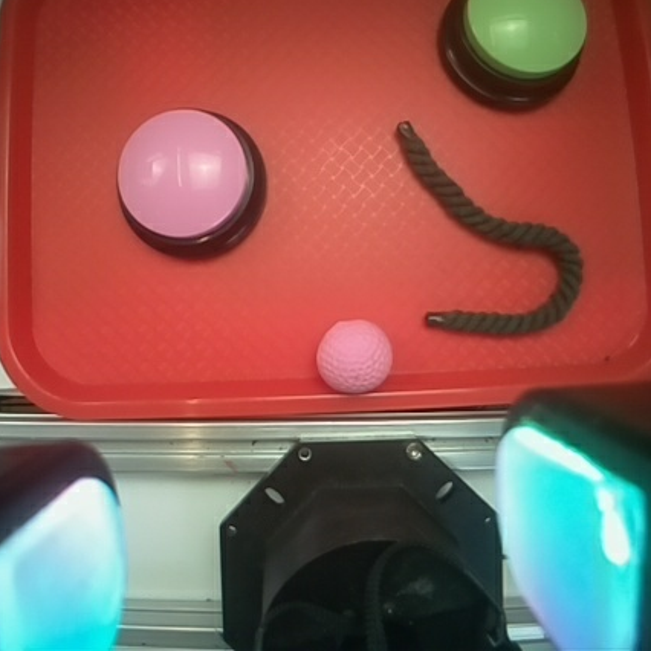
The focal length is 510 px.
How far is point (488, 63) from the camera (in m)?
0.281
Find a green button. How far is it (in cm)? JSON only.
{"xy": [524, 12], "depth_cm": 27.5}
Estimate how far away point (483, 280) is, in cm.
30.3
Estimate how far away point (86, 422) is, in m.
0.294
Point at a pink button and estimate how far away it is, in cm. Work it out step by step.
Position in the image: (185, 170)
Endpoints: (118, 174), (251, 174)
Size in the image = 251 - 118 = 133 px
Actual size ≈ 7.5 cm
Depth = focal length × actual size / size in the image = 510 × 7.5 / 133 = 28.8 cm
